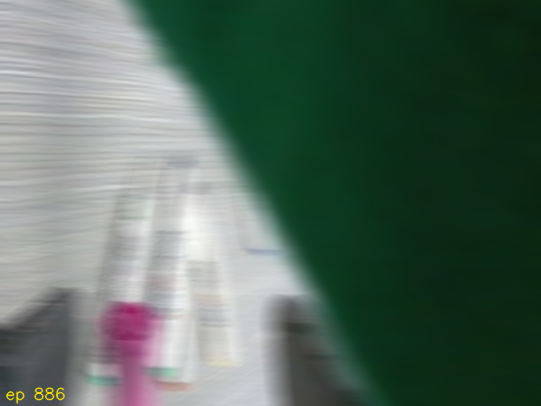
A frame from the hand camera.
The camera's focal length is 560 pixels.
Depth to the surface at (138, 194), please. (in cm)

29.8

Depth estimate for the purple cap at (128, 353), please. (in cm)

13.3

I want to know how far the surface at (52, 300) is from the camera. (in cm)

12.2

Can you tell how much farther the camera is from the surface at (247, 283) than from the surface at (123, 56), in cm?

14.7

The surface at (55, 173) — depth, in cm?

24.6

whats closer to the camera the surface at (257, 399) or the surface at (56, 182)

surface at (56, 182)

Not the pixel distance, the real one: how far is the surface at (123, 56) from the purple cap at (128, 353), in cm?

17.9

